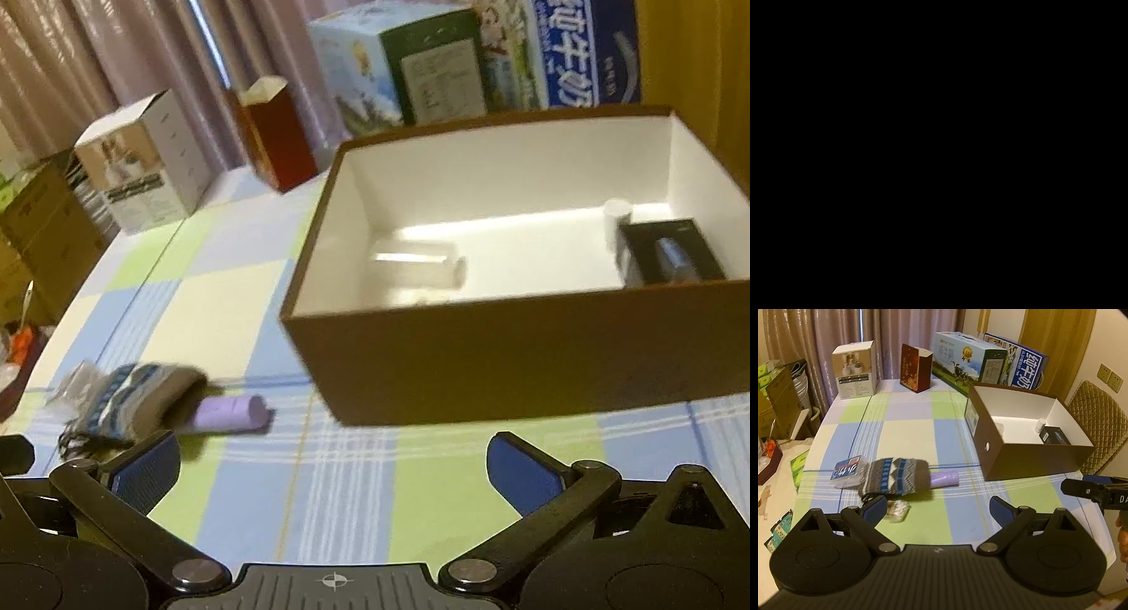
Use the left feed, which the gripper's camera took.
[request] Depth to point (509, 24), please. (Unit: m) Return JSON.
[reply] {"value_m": 0.515}
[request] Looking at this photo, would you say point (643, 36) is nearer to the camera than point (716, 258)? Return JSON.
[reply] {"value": false}
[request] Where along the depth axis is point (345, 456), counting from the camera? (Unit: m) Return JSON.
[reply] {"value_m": 0.335}
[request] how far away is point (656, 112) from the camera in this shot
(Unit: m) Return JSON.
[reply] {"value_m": 0.369}
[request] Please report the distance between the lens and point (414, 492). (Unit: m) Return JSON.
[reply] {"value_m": 0.301}
